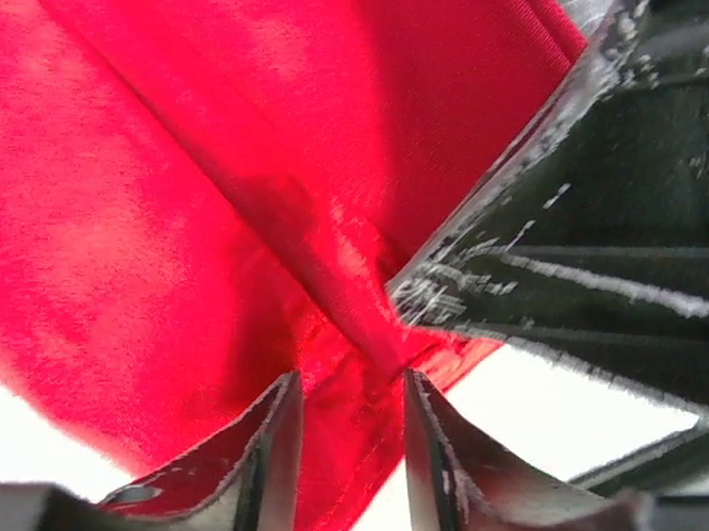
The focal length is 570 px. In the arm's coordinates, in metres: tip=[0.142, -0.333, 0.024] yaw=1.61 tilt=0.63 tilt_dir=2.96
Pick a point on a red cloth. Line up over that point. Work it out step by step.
Red cloth: pixel (164, 177)
Going straight down, the gripper lands at: (347, 378)
Error right in the image ~ -0.044 m
Error up in the image ~ 0.055 m
Image right, in the arm's axes = (cos(yaw), sin(yaw)) = (cos(1.61), sin(1.61)) = (-0.039, 0.999)
Image up, in the arm's axes = (-sin(yaw), cos(yaw)) = (-0.999, -0.039)
Move = error right * image right + error up * image up = -0.044 * (-0.039, 0.999) + 0.055 * (-0.999, -0.039) = (-0.053, -0.046) m
Target = tip + move = (0.142, -0.333) + (-0.053, -0.046) = (0.089, -0.379) m
Length of the move = sqrt((-0.053)**2 + (-0.046)**2) = 0.070 m
Lined up before the move (within 0.02 m)? 0.070 >= 0.02, so no
